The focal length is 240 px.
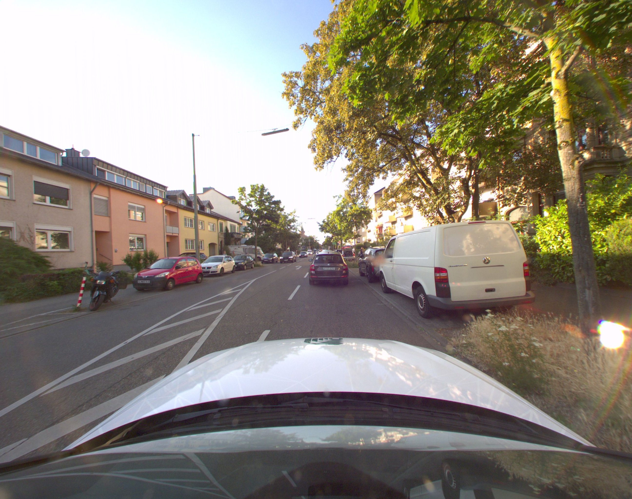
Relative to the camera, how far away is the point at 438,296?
4.45 meters

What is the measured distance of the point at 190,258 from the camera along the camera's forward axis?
12.7m

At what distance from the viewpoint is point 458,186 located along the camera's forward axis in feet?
34.6

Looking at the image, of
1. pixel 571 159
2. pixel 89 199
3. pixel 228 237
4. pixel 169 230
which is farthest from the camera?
pixel 228 237

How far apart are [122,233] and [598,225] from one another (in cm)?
2988

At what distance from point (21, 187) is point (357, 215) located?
2283 cm

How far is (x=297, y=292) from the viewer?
863 cm

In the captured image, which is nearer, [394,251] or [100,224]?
[394,251]

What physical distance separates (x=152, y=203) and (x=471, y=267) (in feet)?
100

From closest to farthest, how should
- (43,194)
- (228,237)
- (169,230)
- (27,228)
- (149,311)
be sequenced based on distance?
1. (149,311)
2. (27,228)
3. (43,194)
4. (169,230)
5. (228,237)

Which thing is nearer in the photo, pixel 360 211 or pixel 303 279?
pixel 303 279

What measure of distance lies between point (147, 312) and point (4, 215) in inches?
619

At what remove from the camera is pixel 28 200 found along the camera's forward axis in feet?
49.3

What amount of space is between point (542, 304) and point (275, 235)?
37.8 metres

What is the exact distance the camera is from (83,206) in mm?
18485

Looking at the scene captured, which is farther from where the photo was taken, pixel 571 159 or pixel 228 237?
pixel 228 237

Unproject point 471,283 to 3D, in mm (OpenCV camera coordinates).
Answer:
(2800, 652, 4389)

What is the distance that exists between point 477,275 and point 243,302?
6.09 m

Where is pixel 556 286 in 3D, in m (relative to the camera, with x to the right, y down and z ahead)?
(6.94, 1.11, 6.95)

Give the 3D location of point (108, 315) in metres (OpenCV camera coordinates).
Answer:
(-5.94, 1.87, 6.62)

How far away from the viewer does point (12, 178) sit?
14.4 m

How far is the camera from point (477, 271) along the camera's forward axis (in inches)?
173

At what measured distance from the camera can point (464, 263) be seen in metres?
4.38
